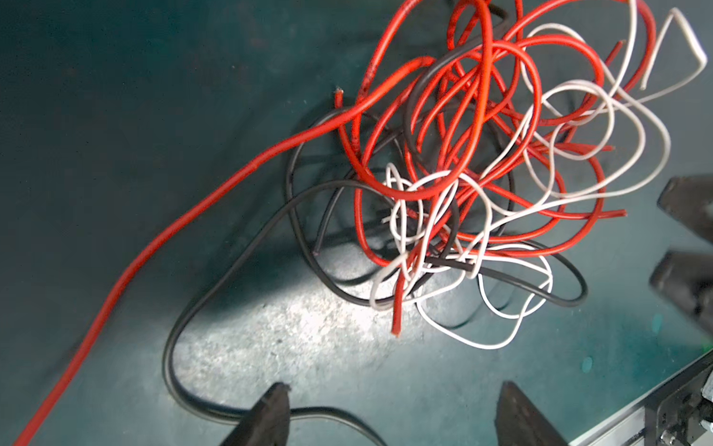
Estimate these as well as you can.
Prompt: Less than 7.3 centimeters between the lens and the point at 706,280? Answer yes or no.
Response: no

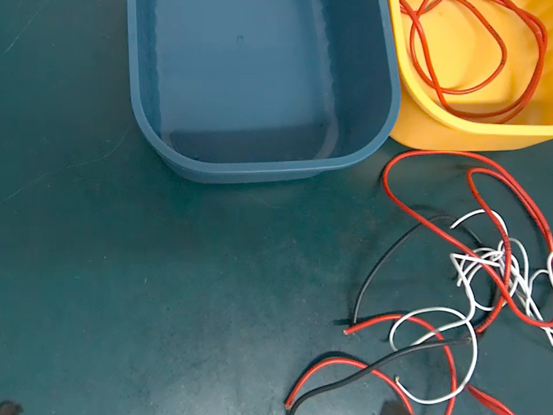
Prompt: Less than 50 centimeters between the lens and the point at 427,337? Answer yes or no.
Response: yes

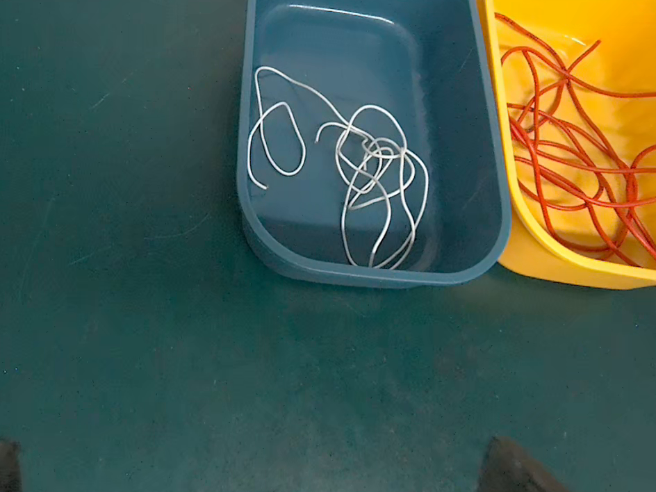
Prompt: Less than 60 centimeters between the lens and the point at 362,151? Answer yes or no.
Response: yes

